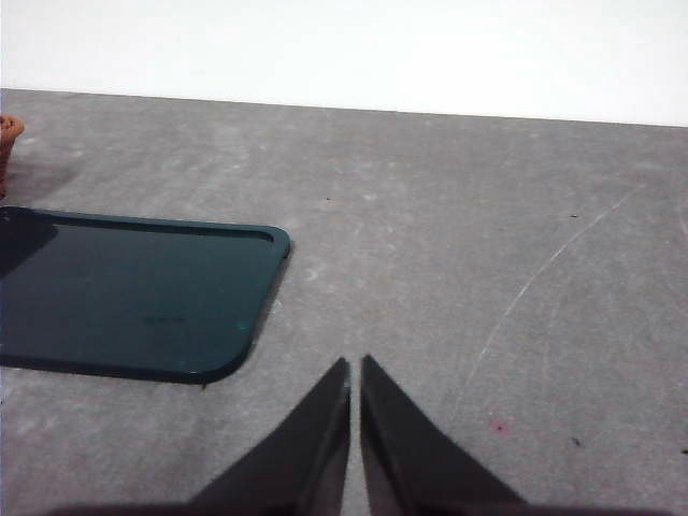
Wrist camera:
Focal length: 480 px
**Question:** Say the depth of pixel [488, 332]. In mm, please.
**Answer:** 310 mm

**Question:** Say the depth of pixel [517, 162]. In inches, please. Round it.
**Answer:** 21 in

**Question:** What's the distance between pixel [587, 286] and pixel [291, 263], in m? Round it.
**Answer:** 0.22 m

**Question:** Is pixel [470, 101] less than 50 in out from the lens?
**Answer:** yes

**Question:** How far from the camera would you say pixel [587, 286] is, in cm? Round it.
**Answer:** 35 cm

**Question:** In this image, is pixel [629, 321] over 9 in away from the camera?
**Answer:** yes

